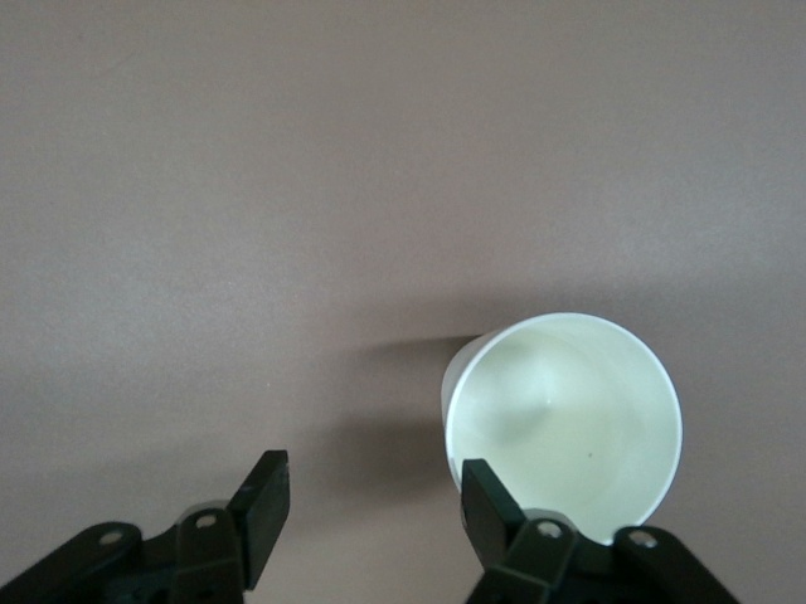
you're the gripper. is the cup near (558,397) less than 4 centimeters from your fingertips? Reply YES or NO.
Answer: NO
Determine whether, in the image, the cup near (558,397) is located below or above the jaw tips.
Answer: above
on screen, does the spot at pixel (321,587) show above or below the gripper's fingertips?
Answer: below
